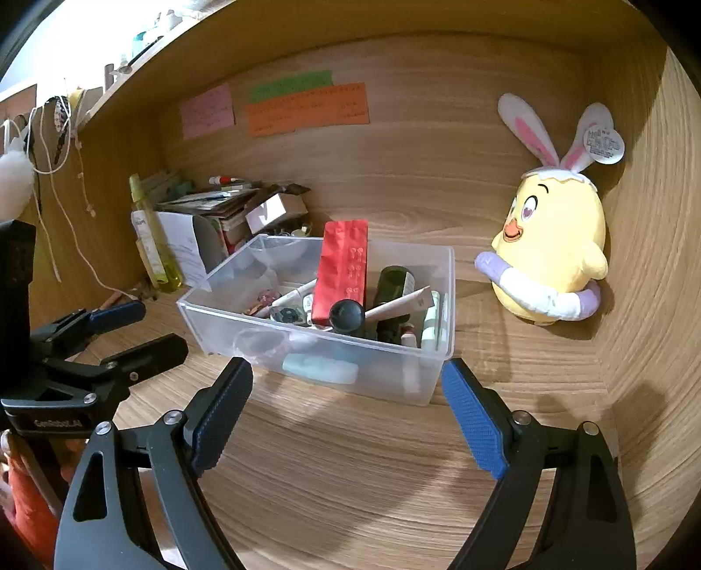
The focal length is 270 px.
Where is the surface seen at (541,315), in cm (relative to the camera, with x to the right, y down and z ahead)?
(20.4, 2.5, 22.7)

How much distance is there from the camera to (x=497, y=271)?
0.776 ft

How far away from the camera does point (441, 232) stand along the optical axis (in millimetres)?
382

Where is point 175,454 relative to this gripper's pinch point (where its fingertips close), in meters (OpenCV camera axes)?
(-0.048, 0.009, -0.075)

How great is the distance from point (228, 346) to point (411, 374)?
18.3 cm

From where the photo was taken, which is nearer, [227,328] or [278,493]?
[278,493]

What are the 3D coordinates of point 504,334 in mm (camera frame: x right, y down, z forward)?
(179, 48, 263)

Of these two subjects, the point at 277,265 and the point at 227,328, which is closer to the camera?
the point at 227,328

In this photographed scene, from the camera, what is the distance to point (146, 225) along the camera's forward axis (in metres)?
0.342

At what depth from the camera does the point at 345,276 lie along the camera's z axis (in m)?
0.292

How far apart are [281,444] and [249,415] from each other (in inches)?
1.74

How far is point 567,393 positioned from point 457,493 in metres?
0.150

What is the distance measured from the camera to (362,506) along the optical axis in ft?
0.474

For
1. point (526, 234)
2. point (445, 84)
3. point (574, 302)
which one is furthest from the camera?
point (445, 84)

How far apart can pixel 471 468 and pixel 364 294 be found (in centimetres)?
19.5

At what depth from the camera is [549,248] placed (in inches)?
7.88

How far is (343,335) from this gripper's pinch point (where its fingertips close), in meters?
0.059

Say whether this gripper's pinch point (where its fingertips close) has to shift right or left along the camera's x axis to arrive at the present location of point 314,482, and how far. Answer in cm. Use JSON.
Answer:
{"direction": "left", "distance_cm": 2.4}

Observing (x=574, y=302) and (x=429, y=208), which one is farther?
(x=429, y=208)

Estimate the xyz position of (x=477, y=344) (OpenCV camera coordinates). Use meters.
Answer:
(0.140, 0.056, 0.257)

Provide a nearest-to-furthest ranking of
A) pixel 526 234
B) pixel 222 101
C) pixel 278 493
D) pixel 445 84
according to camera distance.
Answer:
pixel 278 493
pixel 526 234
pixel 445 84
pixel 222 101

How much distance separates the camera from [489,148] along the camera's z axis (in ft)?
0.942

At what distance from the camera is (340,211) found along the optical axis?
0.421 m

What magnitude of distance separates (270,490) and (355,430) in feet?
0.281

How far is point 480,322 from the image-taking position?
28.4 centimetres

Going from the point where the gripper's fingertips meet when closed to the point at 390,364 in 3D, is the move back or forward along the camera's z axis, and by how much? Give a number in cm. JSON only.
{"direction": "forward", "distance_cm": 5.6}

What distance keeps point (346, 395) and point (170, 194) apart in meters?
0.509
